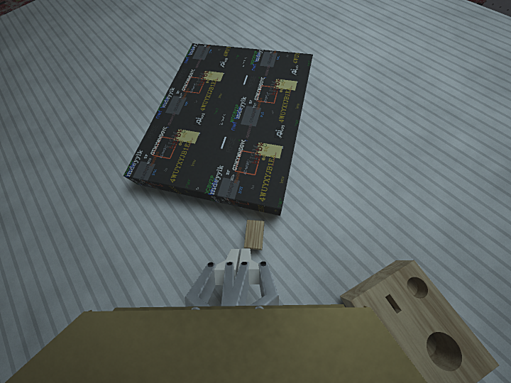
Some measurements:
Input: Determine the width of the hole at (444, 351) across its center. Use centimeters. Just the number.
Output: 2.6
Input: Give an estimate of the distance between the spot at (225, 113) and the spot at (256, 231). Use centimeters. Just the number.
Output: 15.8
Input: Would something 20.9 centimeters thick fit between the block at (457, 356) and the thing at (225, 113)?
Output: no
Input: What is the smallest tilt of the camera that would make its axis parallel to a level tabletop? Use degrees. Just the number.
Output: 69
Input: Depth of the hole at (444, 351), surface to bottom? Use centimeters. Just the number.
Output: 2.5
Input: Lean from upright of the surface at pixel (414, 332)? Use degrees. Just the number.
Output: 90
